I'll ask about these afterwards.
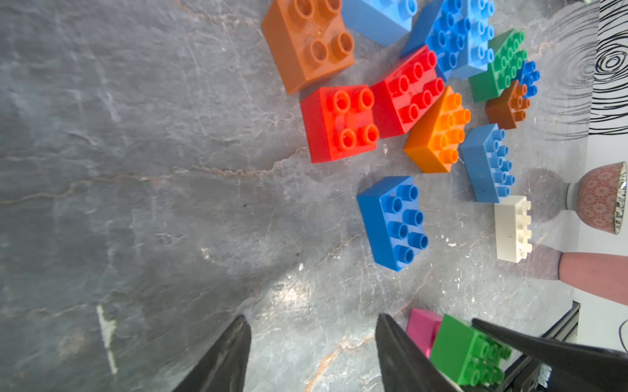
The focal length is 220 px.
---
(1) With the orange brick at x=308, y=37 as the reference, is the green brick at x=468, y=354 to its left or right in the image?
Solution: right
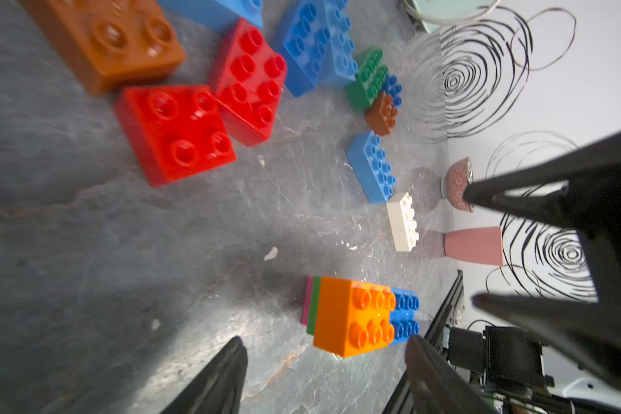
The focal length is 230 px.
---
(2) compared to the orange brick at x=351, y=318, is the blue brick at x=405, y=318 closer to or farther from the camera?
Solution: farther
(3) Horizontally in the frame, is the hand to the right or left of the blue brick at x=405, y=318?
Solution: left
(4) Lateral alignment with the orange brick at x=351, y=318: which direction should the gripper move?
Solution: right
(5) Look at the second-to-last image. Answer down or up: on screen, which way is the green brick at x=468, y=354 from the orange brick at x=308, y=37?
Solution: down
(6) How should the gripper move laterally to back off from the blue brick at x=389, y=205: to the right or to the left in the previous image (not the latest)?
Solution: left
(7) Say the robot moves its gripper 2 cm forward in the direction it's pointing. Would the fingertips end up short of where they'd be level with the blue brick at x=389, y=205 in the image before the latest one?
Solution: yes
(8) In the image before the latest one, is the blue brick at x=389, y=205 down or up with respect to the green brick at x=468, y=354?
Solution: up
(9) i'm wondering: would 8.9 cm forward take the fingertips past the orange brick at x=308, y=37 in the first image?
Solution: yes
